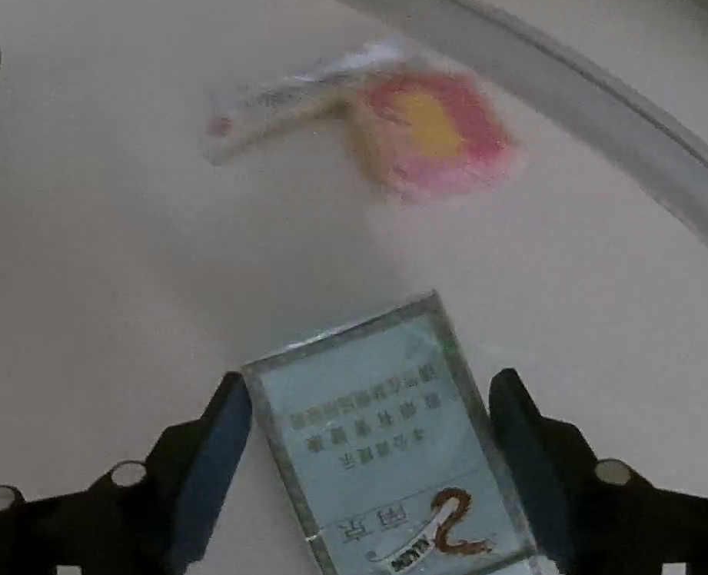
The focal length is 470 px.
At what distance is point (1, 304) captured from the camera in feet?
0.566

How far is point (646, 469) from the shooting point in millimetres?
132

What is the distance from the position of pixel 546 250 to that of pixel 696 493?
111mm

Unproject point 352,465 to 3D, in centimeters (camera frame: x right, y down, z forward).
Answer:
(-0.1, 5.1, 12.8)

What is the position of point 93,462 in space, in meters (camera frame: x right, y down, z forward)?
(-0.095, 0.064, 0.145)

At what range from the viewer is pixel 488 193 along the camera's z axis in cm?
17.5

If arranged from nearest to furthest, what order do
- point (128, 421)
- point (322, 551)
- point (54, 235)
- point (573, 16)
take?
point (322, 551) → point (128, 421) → point (54, 235) → point (573, 16)

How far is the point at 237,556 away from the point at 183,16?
0.279 metres

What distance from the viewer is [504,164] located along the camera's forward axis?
16.4cm

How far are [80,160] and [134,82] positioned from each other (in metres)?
0.053

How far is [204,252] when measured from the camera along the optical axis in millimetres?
172

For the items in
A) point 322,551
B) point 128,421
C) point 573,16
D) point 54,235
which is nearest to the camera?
point 322,551

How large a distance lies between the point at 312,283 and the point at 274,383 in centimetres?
4.1

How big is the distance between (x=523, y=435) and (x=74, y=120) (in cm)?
25.3

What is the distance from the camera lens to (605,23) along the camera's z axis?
0.220 m

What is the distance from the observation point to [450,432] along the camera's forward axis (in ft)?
0.426

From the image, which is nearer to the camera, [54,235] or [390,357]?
[390,357]

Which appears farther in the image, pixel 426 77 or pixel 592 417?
pixel 426 77

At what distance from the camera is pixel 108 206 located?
0.185 metres

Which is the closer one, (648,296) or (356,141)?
(648,296)

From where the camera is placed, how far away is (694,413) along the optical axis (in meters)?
0.138

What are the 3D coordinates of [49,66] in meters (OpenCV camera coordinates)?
(-0.201, -0.142, 0.237)

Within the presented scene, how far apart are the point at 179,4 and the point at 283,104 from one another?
13.6 cm
